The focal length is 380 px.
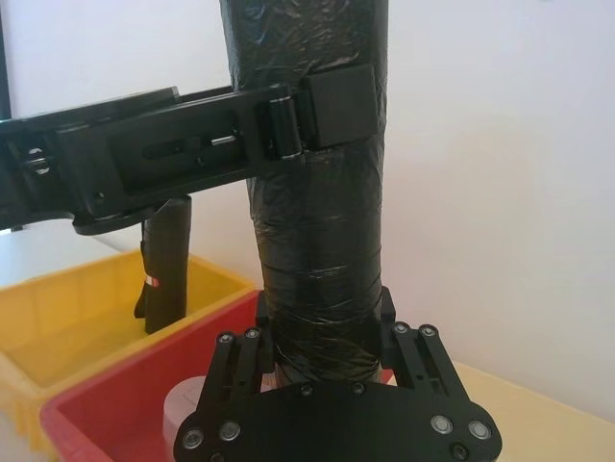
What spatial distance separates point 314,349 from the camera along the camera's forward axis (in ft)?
0.473

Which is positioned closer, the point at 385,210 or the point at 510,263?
the point at 510,263

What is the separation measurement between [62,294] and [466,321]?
42.5cm

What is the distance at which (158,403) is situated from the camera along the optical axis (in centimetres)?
32.6

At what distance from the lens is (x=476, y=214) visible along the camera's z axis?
1.111 feet

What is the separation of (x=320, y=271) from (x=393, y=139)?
0.878 ft

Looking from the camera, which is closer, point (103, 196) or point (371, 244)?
point (103, 196)

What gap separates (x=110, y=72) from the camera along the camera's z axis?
55.8cm

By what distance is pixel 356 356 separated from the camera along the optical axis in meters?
0.146

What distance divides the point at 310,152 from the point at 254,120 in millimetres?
19

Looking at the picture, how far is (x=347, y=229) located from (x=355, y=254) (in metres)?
0.011

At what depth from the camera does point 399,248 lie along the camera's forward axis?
39.1 centimetres

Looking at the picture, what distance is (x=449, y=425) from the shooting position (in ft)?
0.339

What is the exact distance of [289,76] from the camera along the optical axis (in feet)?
0.332

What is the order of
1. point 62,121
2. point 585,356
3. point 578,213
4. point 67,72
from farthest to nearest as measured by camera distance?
1. point 67,72
2. point 585,356
3. point 578,213
4. point 62,121

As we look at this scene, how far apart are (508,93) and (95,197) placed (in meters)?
0.314

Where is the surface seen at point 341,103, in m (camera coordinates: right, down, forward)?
(0.009, -0.035, 0.105)

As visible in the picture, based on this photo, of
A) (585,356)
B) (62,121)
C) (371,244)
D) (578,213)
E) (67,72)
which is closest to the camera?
(62,121)

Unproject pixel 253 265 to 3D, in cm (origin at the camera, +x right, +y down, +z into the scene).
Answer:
(-7.4, 4.5, 50.0)

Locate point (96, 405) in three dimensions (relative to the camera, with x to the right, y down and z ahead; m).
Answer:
(-0.155, 0.127, 0.272)

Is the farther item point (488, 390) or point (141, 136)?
point (488, 390)

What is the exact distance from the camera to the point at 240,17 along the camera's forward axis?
9.7 cm

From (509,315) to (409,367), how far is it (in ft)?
0.850
